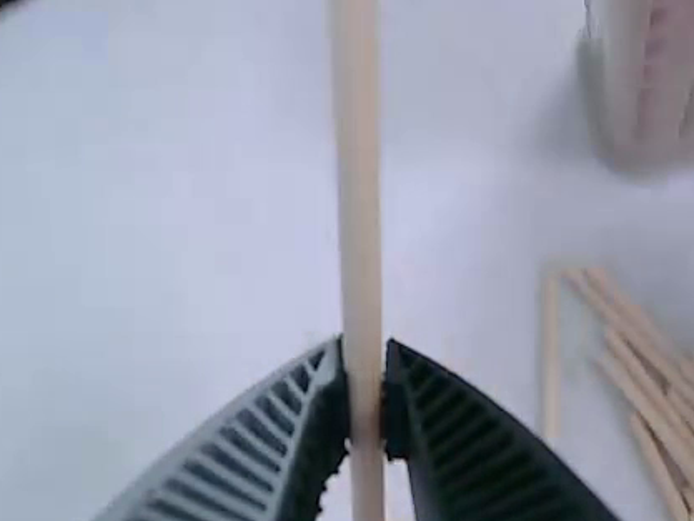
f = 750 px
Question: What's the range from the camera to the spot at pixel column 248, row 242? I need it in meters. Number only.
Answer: 0.348

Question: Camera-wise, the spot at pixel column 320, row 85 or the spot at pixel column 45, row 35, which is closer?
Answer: spot at pixel column 320, row 85

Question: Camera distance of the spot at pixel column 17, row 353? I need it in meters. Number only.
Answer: 0.371

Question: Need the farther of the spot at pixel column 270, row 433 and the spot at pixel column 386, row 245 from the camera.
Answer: spot at pixel column 386, row 245

